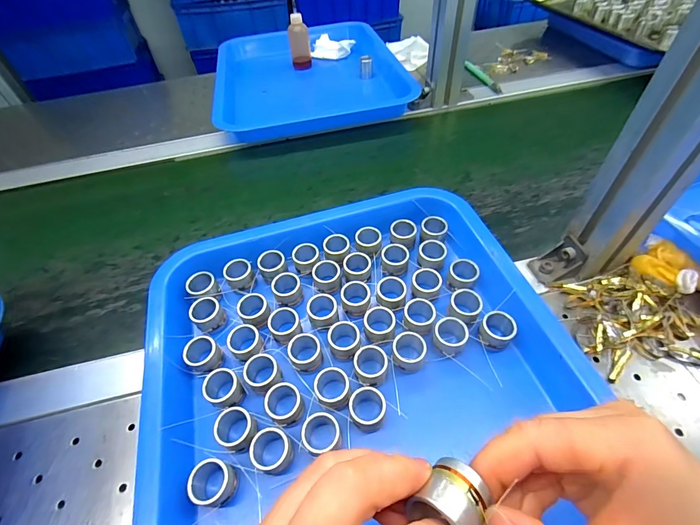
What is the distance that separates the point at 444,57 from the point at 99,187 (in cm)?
49.2

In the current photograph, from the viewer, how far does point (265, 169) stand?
0.467 meters

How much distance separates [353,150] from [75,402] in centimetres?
40.1

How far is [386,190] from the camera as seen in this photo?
42.2 cm

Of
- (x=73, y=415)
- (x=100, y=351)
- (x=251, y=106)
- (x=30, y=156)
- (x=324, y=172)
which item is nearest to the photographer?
(x=73, y=415)

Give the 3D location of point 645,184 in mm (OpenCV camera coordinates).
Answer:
(204, -54, 243)

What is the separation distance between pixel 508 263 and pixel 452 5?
35.3 centimetres

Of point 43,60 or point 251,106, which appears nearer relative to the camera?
point 251,106

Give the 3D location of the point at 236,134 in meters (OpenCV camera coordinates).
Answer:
(-0.159, -0.179, 0.491)

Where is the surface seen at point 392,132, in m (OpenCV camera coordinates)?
(0.061, -0.189, 0.508)

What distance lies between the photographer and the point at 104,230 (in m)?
0.400

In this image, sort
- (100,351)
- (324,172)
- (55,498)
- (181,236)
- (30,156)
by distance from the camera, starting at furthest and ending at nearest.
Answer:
(30,156) → (324,172) → (181,236) → (100,351) → (55,498)

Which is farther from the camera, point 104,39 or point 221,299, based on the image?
point 104,39

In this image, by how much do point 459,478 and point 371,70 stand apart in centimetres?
62.2

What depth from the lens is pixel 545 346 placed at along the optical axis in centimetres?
25.7

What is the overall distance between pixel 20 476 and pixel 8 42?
70.25 inches

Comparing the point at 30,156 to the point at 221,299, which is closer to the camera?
the point at 221,299

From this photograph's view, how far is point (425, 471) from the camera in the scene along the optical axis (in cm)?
13.8

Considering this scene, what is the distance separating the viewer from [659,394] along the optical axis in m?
0.259

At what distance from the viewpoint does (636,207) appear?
0.255 metres

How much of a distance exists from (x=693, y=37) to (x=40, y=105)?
2.022m

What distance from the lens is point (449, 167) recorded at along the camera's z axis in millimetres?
455

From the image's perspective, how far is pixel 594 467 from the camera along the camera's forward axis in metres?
0.124
